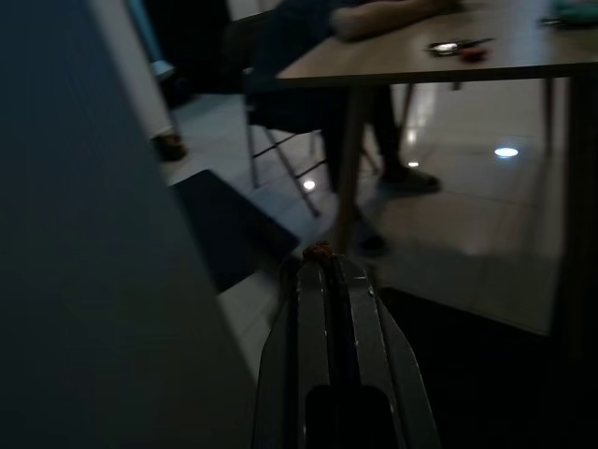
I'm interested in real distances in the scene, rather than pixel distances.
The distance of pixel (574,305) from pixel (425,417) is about 100.2 centimetres.
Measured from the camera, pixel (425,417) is 6.3 centimetres away.
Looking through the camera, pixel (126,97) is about 41.7 centimetres away.
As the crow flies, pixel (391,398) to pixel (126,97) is 44.2 centimetres.
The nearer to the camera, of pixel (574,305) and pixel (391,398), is pixel (391,398).
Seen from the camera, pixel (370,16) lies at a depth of 87.8 centimetres.
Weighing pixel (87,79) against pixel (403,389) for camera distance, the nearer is pixel (403,389).
